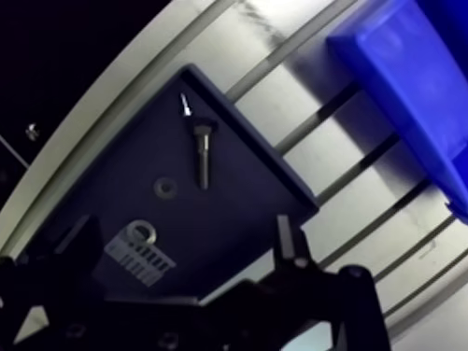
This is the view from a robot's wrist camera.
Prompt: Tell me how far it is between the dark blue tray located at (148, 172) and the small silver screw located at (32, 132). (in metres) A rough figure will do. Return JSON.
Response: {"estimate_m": 1.21}

